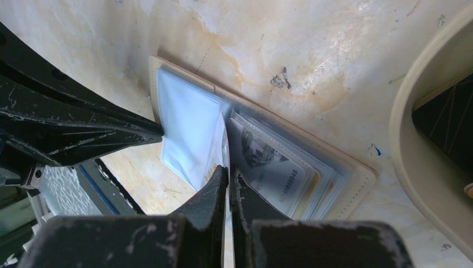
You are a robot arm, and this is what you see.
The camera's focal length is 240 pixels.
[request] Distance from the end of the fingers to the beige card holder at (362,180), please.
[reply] ~7.3 centimetres
